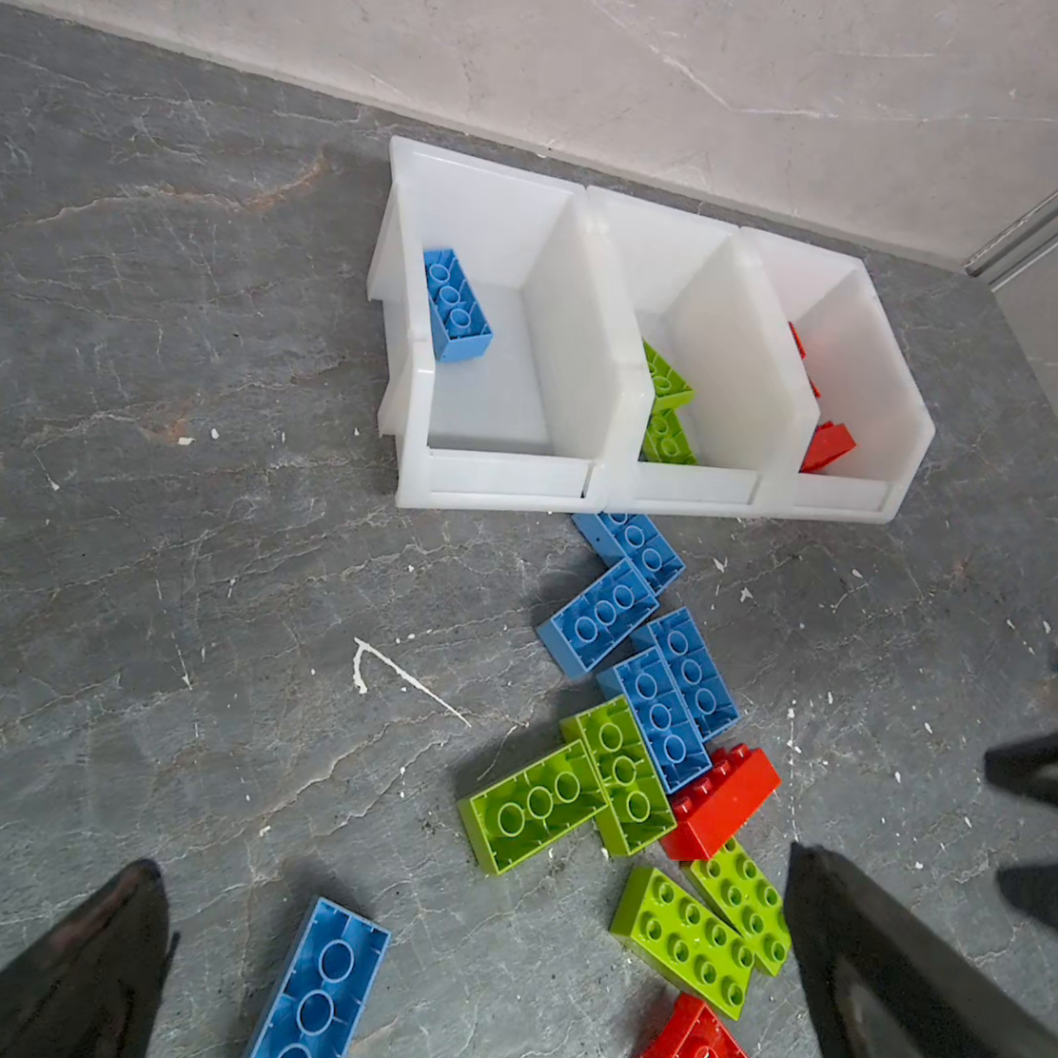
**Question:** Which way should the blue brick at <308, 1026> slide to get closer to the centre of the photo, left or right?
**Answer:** Right.

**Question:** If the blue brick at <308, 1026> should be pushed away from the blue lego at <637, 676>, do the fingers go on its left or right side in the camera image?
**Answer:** Right.

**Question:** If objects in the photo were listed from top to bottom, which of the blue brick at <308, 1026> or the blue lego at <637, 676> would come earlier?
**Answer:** The blue lego.

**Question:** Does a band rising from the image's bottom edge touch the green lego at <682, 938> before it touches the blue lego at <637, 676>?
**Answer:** Yes.

